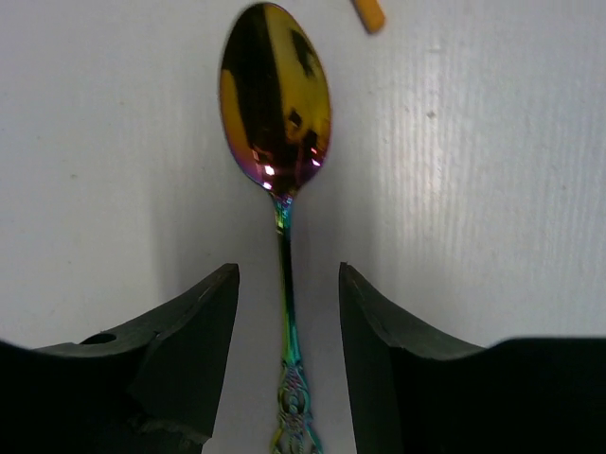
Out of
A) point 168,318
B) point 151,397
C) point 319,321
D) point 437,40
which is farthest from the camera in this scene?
point 319,321

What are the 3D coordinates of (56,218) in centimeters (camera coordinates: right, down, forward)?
(-11.6, -0.6, 17.3)

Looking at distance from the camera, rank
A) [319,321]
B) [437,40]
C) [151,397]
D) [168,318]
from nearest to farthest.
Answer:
[151,397], [168,318], [437,40], [319,321]

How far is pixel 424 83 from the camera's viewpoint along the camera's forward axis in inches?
5.66

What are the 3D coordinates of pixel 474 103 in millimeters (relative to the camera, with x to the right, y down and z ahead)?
(66, -50, 143)

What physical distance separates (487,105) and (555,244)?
2.43 inches

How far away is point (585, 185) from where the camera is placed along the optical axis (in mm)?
142

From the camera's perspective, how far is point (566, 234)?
146mm

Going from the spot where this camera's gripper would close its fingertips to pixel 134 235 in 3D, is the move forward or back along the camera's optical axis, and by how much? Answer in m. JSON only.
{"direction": "forward", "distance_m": 0.019}

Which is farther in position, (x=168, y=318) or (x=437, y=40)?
(x=437, y=40)

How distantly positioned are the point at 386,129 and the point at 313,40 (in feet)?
0.15

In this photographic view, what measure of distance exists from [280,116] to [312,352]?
0.335 feet

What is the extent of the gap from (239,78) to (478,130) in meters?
0.09

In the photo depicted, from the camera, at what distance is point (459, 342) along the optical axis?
0.244ft

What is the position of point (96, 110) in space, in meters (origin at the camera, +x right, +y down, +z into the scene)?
(-0.091, -0.054, 0.162)

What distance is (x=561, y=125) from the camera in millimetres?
140

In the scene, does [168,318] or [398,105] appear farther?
[398,105]

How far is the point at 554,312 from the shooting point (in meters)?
0.15

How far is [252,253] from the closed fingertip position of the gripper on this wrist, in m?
0.02

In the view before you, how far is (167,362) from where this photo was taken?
71 millimetres

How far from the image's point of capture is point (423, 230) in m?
0.15

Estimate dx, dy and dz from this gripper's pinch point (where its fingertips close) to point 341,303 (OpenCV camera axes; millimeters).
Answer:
(20, 10, -12)

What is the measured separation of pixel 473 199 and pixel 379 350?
0.324 ft

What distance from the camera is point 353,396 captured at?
10.7 cm

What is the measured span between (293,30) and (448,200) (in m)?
0.09

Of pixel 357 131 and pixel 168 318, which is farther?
pixel 357 131

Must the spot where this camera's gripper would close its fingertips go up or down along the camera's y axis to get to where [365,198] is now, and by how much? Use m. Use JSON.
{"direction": "up", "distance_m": 0.031}
